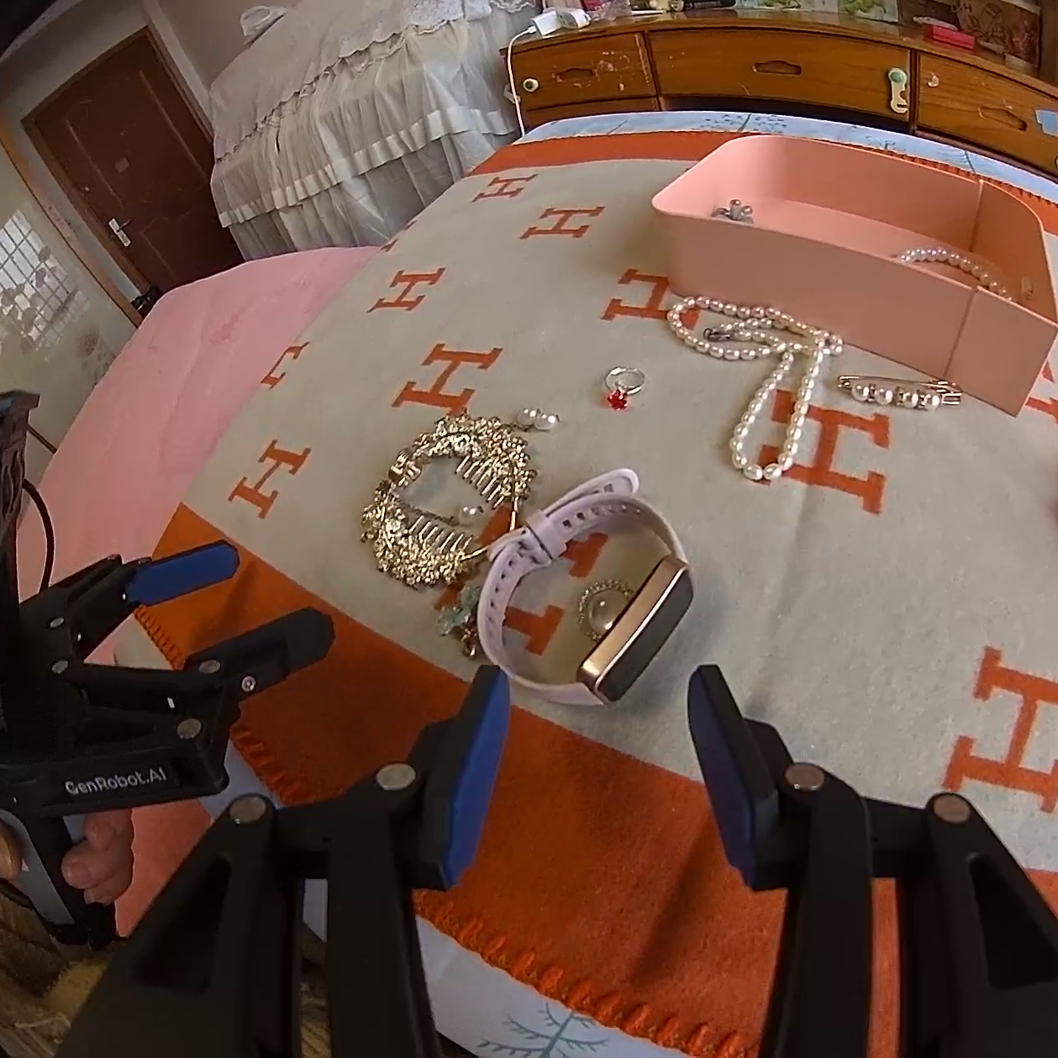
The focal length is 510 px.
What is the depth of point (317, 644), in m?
0.148
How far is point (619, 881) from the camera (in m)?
0.120
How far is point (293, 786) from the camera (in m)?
0.151
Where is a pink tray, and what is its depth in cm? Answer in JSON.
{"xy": [836, 210], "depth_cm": 23.4}
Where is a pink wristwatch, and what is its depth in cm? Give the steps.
Location: (597, 506)
Endpoints: (529, 516), (636, 678)
Span in the image = √((636 - 529)² + (678 - 516)²) = 194 px
Actual span ≈ 5.9 cm
Distance = focal length × actual span / span in the image = 510 × 5.9 / 194 = 15.5 cm
